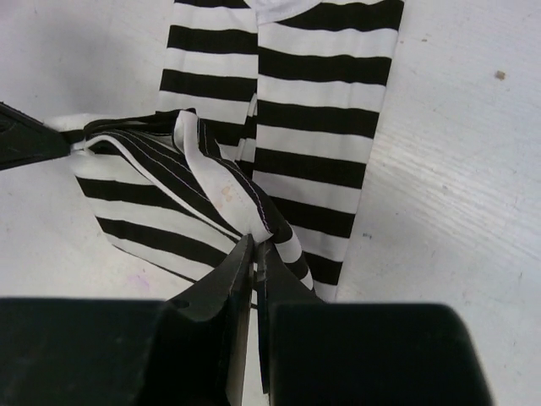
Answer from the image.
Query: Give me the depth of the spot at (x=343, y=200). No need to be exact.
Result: around 26 cm
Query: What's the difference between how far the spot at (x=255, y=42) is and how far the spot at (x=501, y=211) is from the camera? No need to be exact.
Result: around 5 cm
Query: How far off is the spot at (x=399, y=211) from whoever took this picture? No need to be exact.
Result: around 25 cm
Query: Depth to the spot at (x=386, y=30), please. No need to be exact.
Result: around 24 cm
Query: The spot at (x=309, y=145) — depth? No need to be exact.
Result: around 27 cm
